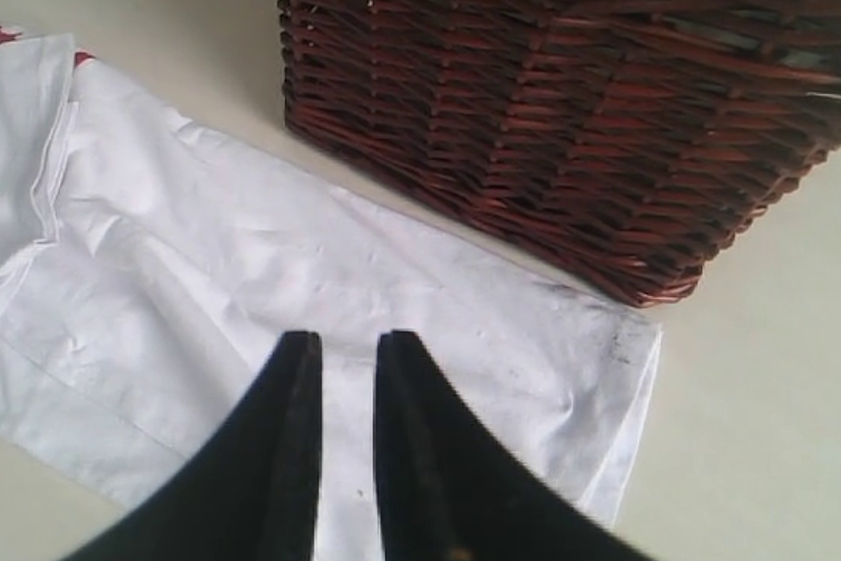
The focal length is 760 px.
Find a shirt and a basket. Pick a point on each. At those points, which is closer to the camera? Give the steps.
Shirt: pixel (164, 236), depth ~ 46.9 cm
Basket: pixel (564, 36), depth ~ 32.0 cm
Comparison: 32.0 < 46.9
Answer: basket
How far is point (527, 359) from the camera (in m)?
0.431
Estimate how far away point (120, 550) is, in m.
0.063
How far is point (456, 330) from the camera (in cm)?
44.0
